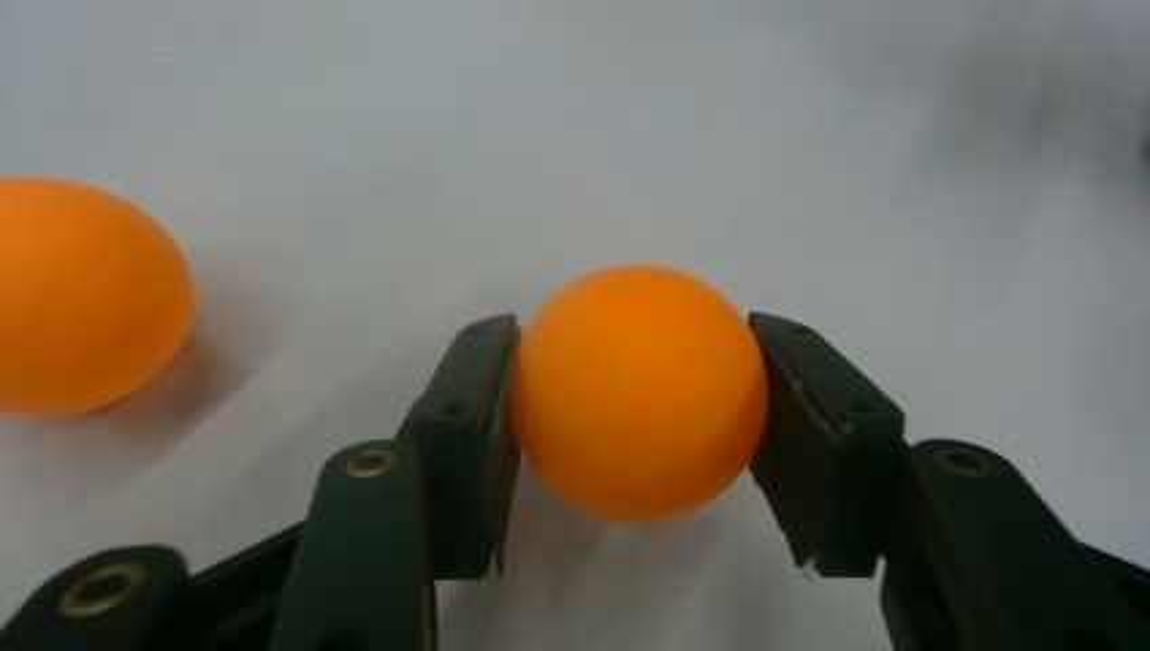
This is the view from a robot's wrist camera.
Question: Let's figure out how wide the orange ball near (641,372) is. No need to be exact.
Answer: I'd say 0.04 metres.

